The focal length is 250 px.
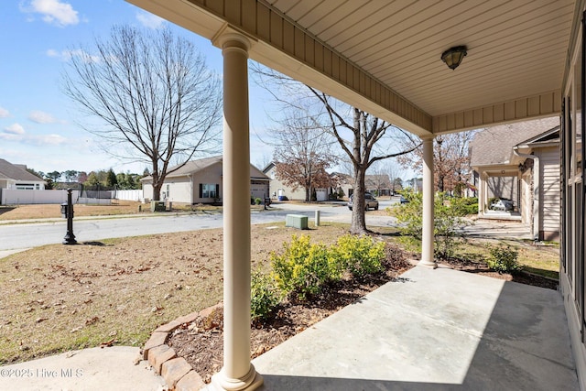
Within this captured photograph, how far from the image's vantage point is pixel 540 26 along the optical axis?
2404 mm

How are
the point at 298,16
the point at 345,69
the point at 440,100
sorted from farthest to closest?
the point at 440,100, the point at 345,69, the point at 298,16

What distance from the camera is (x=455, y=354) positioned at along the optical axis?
2414 millimetres

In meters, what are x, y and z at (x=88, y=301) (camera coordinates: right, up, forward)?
(-2.98, -1.55, 3.63)

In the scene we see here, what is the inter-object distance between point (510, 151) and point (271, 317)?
13583mm

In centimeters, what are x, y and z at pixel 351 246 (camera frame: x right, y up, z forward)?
(103, -91, 443)

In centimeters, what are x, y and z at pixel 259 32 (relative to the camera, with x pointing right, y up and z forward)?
(-28, 135, 207)

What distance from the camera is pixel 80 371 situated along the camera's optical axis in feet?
7.29

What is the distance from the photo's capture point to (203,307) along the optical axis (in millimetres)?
3492

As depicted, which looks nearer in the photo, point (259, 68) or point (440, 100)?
point (440, 100)

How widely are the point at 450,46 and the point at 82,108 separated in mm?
19777

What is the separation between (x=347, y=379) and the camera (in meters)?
2.06

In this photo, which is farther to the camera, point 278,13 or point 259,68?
point 259,68

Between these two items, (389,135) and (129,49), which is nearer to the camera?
(389,135)

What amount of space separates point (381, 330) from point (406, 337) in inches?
10.1

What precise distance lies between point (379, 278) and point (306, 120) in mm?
6756

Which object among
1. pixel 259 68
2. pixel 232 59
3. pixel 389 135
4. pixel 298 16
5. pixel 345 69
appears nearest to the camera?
pixel 232 59

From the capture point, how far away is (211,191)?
2484cm

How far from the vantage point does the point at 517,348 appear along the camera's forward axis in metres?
2.51

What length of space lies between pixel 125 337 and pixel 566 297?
17.7 feet

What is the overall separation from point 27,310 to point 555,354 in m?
6.14

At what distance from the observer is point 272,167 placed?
40.1 metres

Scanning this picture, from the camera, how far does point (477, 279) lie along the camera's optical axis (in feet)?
14.6
